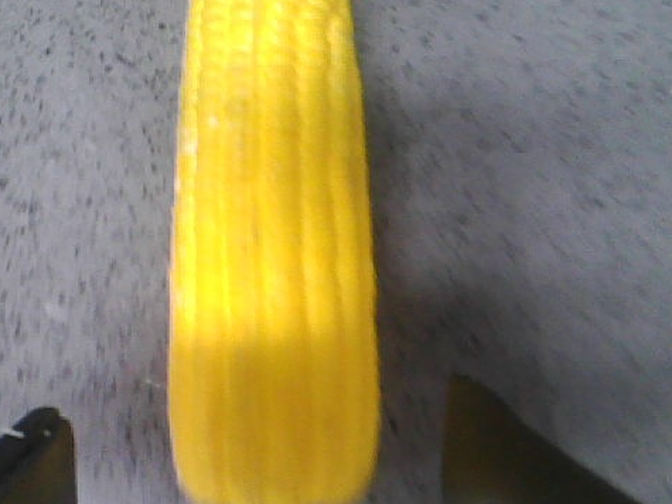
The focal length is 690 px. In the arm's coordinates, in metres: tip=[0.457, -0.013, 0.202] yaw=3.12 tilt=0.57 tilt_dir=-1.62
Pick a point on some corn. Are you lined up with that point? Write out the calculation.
Corn: at (275, 390)
Spot straight below the gripper: (264, 444)
Error right in the picture: about 0.003 m
Error up in the picture: about 0.012 m
Picture right, in the arm's axes = (cos(yaw), sin(yaw)) = (cos(3.12), sin(3.12)) = (-1.000, 0.022)
Picture up, in the arm's axes = (-sin(yaw), cos(yaw)) = (-0.022, -1.000)
Move = error right * picture right + error up * picture up = 0.003 * (-1.000, 0.022) + 0.012 * (-0.022, -1.000) = (-0.003, -0.012) m
Target = tip + move = (0.457, -0.013) + (-0.003, -0.012) = (0.454, -0.025) m
Length of the move = sqrt((-0.003)^2 + (-0.012)^2) = 0.012 m
Lined up (within 0.02 m)? 0.012 < 0.02, so yes
